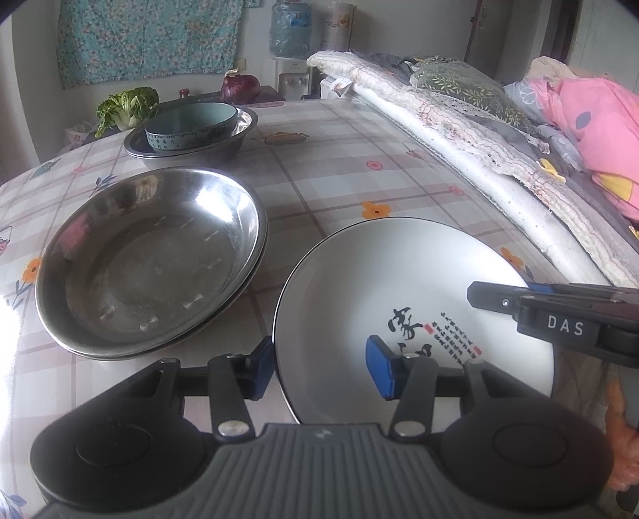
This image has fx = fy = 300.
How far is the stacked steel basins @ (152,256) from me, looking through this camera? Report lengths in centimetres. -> 22.2 centimetres
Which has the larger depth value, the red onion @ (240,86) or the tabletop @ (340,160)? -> the red onion
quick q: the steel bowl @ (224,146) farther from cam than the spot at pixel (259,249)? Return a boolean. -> true
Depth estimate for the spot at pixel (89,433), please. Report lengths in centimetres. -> 4.6 centimetres
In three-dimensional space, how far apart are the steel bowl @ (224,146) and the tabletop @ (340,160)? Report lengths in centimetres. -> 14.3 centimetres
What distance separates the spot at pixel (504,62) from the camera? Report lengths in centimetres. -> 205.7 centimetres
